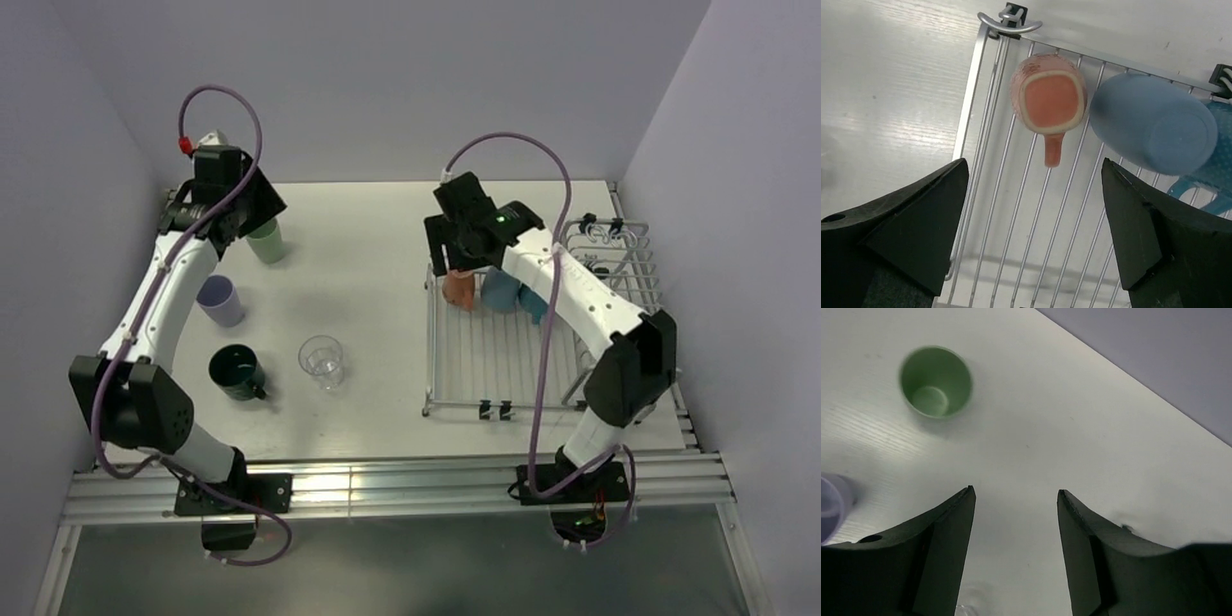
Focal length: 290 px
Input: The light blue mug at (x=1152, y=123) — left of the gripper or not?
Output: No.
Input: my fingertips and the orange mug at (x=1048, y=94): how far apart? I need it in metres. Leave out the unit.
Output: 0.06
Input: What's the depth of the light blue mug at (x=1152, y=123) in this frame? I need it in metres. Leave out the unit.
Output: 0.19
